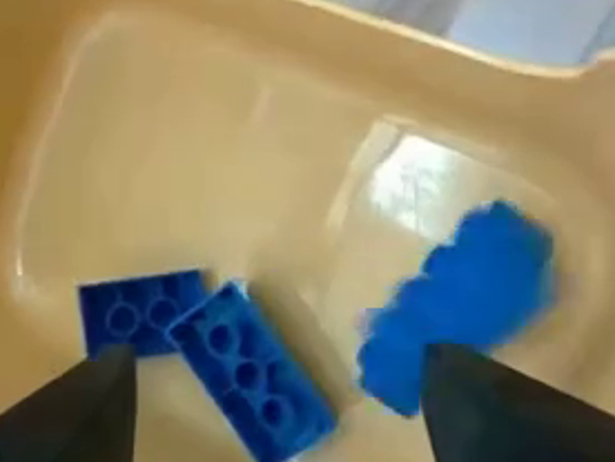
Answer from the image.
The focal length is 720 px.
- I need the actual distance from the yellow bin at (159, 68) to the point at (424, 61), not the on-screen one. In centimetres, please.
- approx. 13.1 cm
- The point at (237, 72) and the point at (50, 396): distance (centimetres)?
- approx. 22.4 cm
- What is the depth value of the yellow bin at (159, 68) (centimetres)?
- approx. 30.0 cm
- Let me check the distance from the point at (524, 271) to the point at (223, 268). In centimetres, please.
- approx. 11.5 cm
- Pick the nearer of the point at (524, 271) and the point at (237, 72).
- the point at (524, 271)
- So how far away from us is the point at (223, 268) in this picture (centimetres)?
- approx. 29.1 cm
